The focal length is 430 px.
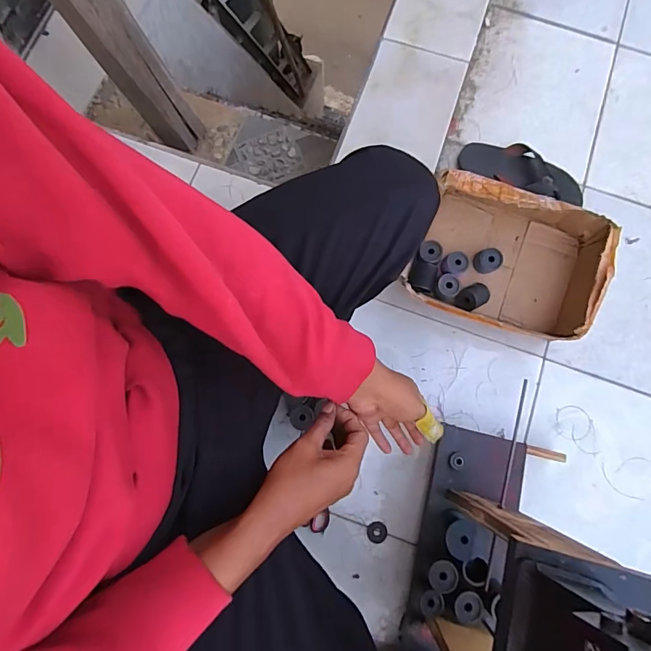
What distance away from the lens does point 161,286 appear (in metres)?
0.316

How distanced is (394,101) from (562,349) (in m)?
0.620

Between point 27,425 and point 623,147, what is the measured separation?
1.169 metres

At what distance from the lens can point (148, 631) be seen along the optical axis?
35.9cm

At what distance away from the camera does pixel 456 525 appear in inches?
26.26

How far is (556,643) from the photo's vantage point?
357mm

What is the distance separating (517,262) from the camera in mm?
845

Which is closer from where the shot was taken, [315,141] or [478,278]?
[478,278]

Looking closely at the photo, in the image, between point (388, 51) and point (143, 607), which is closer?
point (143, 607)

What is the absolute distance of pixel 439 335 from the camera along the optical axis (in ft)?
2.734

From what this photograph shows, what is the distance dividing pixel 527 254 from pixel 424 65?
1.557 feet

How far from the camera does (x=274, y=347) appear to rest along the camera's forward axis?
1.376ft

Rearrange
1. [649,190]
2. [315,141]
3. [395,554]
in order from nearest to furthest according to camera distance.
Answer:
[395,554] < [649,190] < [315,141]

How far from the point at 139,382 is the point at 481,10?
1.061 metres

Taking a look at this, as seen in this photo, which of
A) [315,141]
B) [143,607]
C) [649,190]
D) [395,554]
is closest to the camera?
[143,607]

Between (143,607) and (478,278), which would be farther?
(478,278)

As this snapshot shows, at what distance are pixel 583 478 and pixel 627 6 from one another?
112.7 centimetres

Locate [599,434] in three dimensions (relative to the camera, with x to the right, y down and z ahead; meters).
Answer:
(0.522, 0.205, 0.795)

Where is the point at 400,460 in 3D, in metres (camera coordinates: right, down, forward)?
(0.141, 0.248, 0.795)

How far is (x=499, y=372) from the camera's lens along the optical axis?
82.0cm

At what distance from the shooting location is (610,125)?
0.922 m

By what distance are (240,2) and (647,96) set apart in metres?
1.737

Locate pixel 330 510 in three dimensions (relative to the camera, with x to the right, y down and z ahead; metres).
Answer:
(0.013, 0.329, 0.779)
